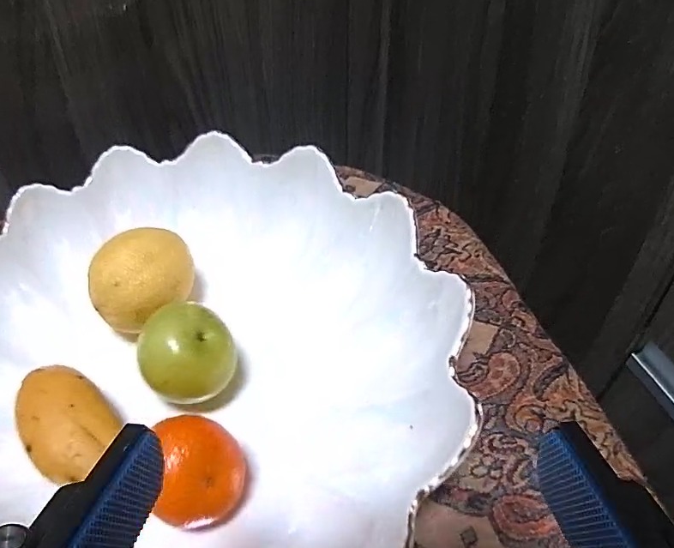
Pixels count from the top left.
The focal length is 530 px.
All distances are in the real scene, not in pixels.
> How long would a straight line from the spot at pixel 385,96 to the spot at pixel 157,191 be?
The straight-line distance between the spot at pixel 385,96 and the spot at pixel 157,191 is 35.2cm.
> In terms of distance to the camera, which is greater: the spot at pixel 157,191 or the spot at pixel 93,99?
Of the spot at pixel 157,191 and the spot at pixel 93,99, the one farther from the camera is the spot at pixel 93,99.
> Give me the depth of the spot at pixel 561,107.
The spot at pixel 561,107 appears at a camera distance of 34.1cm.
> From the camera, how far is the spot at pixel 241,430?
The spot at pixel 241,430 sits 24.4cm from the camera.
